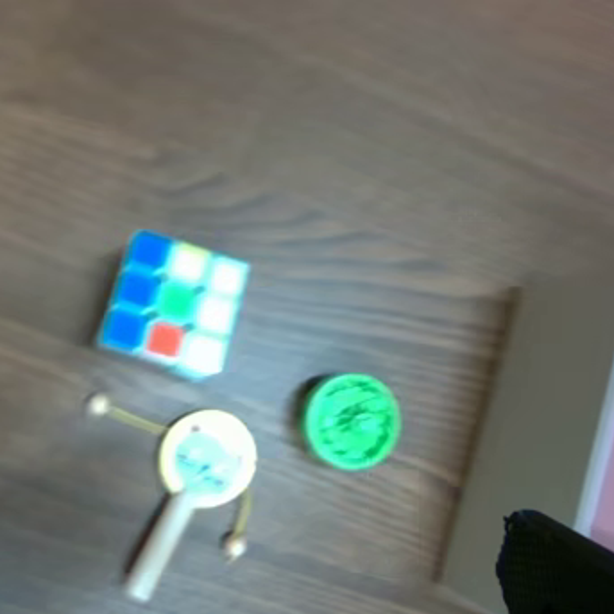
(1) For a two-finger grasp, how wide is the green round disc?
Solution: Just about 55 millimeters.
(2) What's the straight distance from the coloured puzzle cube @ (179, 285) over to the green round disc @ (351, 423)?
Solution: Approximately 123 millimeters.
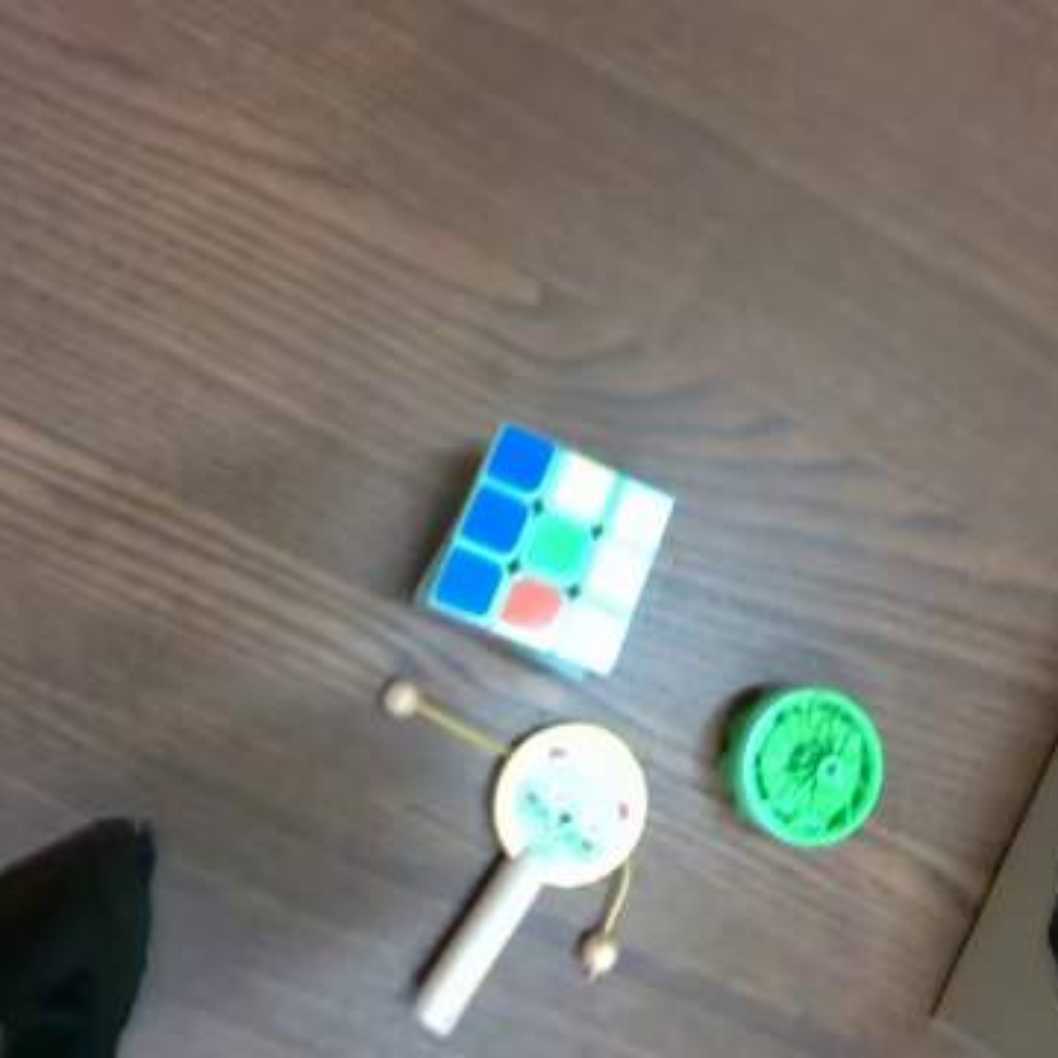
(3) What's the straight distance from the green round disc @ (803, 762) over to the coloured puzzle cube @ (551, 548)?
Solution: Approximately 119 millimeters.
